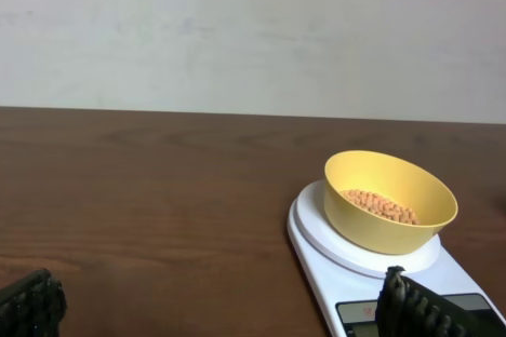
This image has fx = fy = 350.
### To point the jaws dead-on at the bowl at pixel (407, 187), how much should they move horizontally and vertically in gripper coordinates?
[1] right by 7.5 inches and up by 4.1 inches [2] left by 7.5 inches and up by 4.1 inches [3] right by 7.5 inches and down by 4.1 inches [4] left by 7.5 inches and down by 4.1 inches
3

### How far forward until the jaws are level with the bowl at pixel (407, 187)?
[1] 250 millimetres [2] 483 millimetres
1

